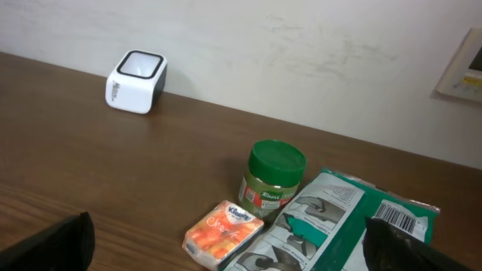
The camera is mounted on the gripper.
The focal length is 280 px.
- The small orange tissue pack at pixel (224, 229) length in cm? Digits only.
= 7.8
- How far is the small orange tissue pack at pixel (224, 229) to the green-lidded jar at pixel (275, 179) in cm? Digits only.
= 7.7
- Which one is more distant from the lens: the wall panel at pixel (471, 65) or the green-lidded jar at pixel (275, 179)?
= wall panel
